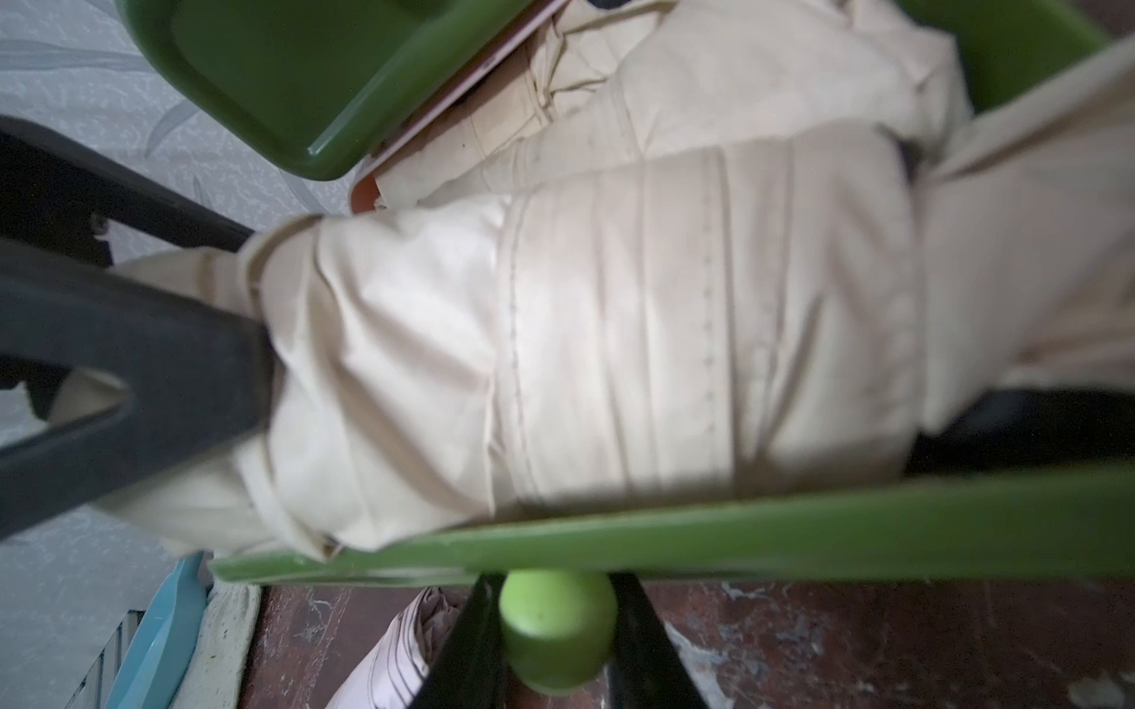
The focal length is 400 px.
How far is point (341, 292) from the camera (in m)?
0.07
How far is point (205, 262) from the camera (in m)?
0.08
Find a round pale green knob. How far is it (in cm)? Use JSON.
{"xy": [557, 607], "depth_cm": 7.0}
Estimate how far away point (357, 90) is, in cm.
13.6
